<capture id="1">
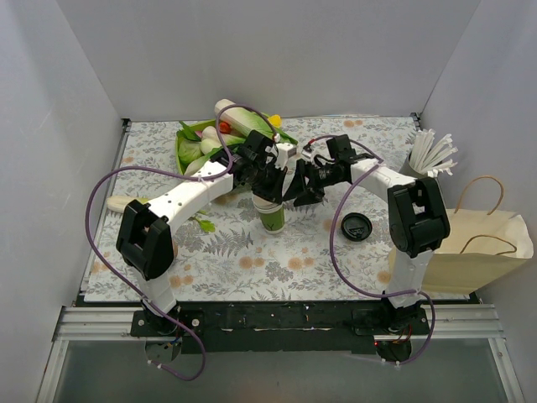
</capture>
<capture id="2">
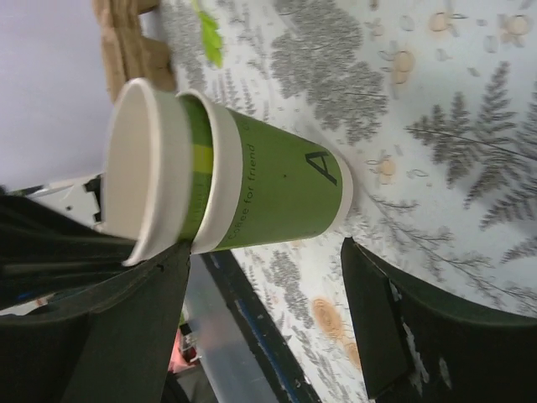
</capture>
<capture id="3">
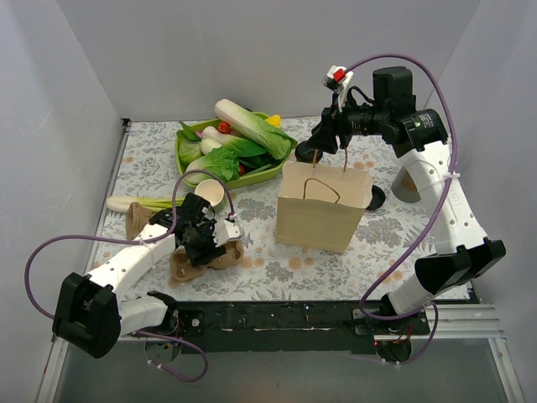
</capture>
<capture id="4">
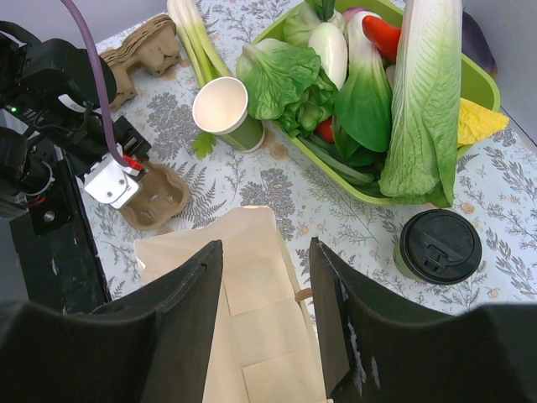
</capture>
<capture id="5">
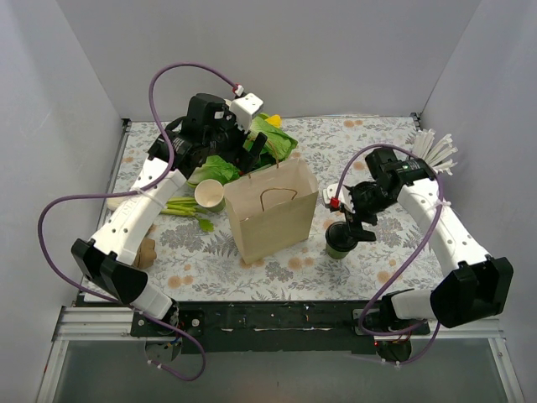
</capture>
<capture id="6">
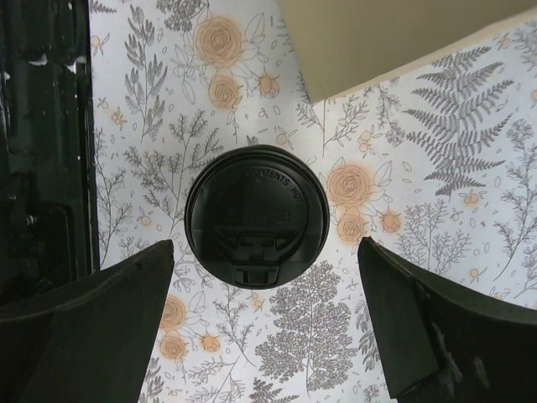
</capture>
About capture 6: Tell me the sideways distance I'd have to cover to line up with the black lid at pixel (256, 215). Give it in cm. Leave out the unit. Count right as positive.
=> -0.6
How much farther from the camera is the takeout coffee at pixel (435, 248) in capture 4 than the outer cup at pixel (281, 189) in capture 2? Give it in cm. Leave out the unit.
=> 20.8
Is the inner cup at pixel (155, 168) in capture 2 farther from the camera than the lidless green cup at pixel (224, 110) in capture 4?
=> no
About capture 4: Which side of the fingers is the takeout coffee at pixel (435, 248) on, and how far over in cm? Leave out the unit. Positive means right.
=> 19.4
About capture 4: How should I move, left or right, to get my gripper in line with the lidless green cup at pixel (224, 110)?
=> left
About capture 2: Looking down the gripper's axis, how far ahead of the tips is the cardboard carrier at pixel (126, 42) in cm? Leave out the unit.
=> 32.8
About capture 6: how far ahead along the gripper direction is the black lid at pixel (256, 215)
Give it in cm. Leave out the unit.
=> 3.6
